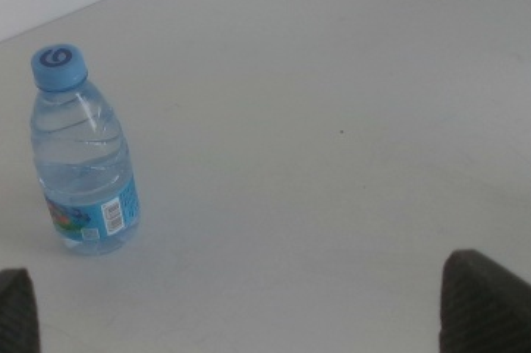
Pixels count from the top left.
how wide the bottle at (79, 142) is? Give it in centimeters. 6.0 cm
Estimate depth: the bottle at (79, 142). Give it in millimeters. 421 mm
